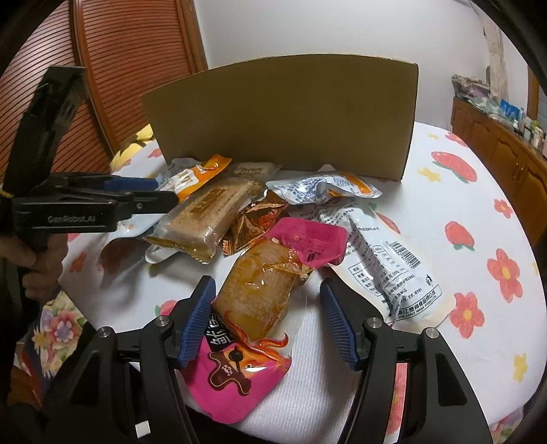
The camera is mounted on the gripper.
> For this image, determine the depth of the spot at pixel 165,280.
Approx. 5.7 inches.
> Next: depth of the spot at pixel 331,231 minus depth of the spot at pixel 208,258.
Approx. -0.9 inches.
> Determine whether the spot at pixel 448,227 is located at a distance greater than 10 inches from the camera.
No.
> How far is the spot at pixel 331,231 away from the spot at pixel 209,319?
Approx. 3.1 inches.
